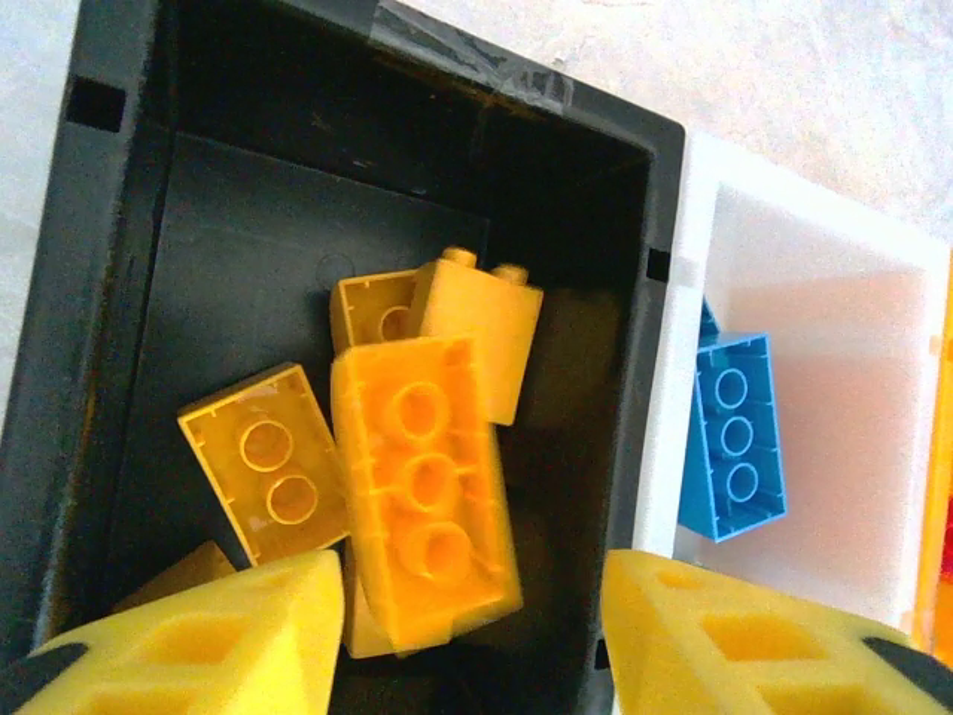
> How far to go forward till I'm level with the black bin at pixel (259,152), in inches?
The black bin at pixel (259,152): 4.2in.
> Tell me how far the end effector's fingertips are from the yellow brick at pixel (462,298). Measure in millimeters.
I estimate 79mm.
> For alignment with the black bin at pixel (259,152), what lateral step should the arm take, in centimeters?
Best guess: 5.9cm left.
